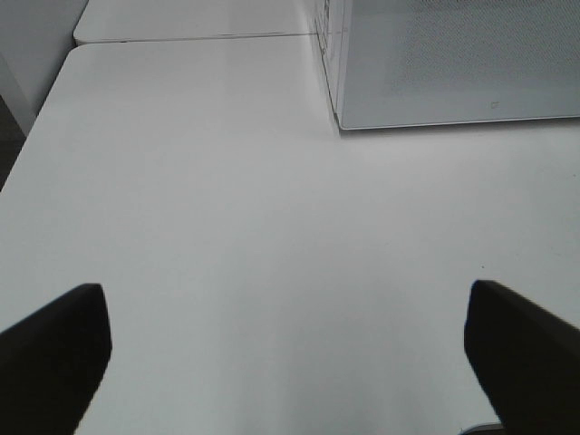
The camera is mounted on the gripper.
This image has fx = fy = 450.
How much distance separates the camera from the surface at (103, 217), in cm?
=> Roughly 46.1cm.
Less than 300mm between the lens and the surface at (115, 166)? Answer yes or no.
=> No.
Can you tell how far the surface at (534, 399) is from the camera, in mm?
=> Roughly 94mm.
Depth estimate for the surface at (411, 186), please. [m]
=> Roughly 0.479m.
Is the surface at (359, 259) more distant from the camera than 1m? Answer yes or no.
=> No.
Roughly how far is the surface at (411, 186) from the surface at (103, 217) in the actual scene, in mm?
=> Roughly 323mm.
